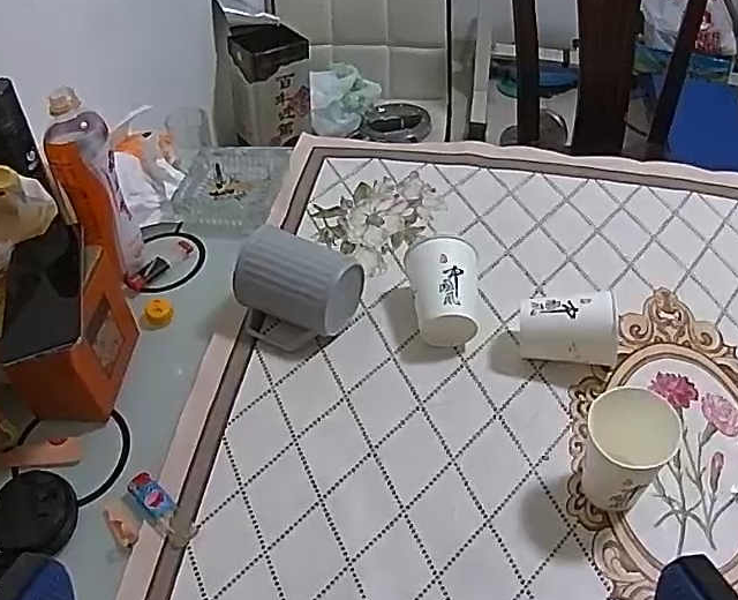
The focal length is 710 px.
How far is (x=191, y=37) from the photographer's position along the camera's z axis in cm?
117.9

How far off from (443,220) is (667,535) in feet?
1.411

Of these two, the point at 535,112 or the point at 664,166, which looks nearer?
the point at 664,166

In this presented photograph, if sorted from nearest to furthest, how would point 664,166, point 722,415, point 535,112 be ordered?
point 722,415 < point 664,166 < point 535,112

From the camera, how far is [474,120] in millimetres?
2258

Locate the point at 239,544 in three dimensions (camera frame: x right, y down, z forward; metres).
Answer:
(-0.104, 0.194, 0.537)

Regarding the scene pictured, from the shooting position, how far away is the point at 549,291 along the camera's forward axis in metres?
0.720

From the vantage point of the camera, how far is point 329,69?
159.0 cm

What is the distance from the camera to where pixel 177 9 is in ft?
3.607

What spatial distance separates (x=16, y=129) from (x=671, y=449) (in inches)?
25.40

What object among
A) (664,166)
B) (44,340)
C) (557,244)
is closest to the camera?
(44,340)

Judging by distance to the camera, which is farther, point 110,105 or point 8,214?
point 110,105

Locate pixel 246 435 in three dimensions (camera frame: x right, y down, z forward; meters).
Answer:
(-0.109, 0.119, 0.612)

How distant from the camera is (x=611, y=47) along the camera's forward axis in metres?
1.342

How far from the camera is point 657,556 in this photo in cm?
50.6

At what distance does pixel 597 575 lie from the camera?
50.1 cm

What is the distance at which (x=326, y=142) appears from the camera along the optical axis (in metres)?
0.931

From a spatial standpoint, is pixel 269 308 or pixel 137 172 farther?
pixel 137 172

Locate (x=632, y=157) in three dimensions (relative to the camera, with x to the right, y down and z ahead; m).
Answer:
(0.596, -0.329, 1.512)

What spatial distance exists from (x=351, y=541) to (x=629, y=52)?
1209 mm

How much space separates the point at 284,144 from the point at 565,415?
0.925 metres

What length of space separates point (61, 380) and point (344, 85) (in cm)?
103.6

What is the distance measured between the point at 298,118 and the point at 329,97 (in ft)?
0.375
